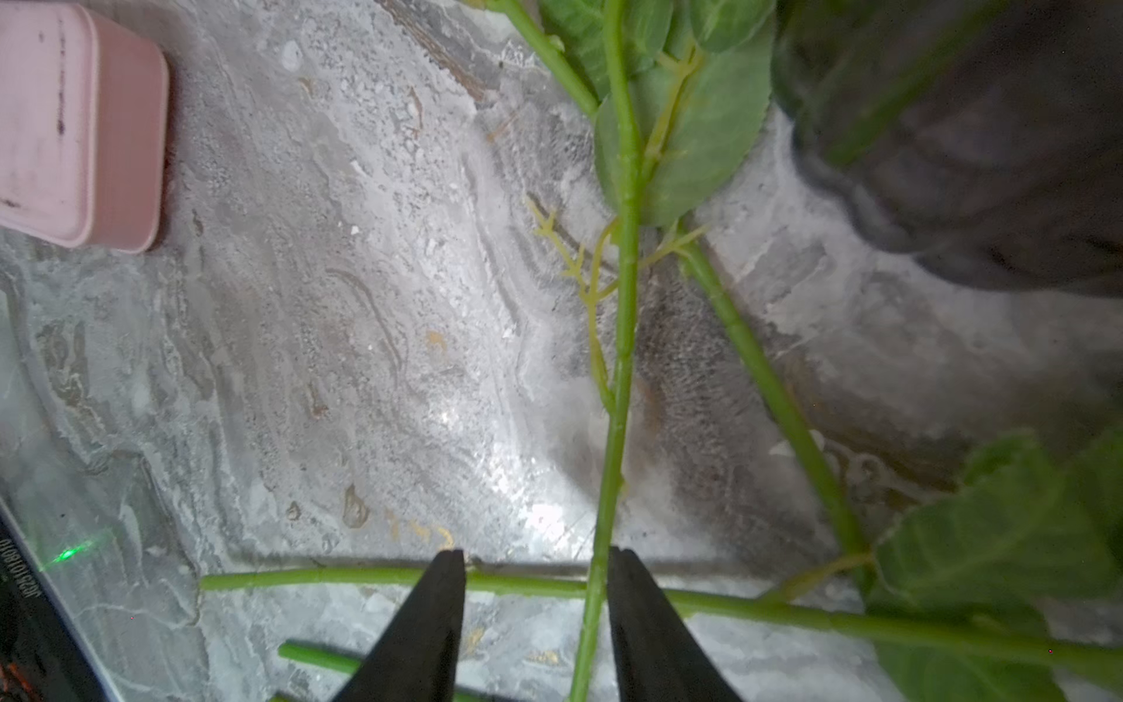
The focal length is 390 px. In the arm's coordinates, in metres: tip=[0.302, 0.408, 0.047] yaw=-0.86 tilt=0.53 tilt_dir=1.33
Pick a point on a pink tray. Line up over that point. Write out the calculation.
Pink tray: at (83, 76)
Going straight down, the gripper lands at: (576, 508)
Error right in the picture: about -0.188 m
Error up in the picture: about 0.145 m
Picture right, in the arm's axes = (cos(yaw), sin(yaw)) = (cos(-0.86), sin(-0.86)) = (0.652, -0.758)
Picture up, in the arm's axes = (-sin(yaw), cos(yaw)) = (0.758, 0.652)
Move = error right * picture right + error up * picture up = -0.188 * (0.652, -0.758) + 0.145 * (0.758, 0.652) = (-0.013, 0.237) m
Target = tip + move = (0.302, 0.408) + (-0.013, 0.237) = (0.289, 0.645) m
Length of the move = sqrt((-0.013)^2 + 0.237^2) = 0.237 m
Lined up to begin with (within 0.02 m)? 0.237 >= 0.02, so no
